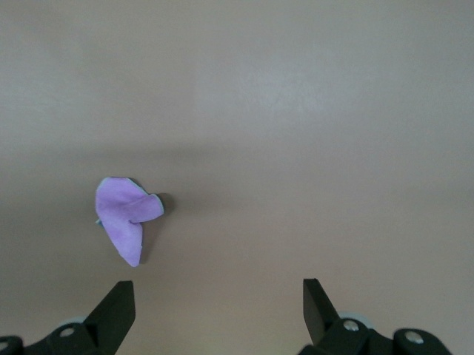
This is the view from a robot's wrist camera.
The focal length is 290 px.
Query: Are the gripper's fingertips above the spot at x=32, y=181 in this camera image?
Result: no
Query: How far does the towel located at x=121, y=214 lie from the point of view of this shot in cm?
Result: 55.4
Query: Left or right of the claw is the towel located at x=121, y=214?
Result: left
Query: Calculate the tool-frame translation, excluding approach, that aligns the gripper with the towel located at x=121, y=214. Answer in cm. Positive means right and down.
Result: -21.2, 5.6
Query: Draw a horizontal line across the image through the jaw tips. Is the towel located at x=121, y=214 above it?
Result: yes
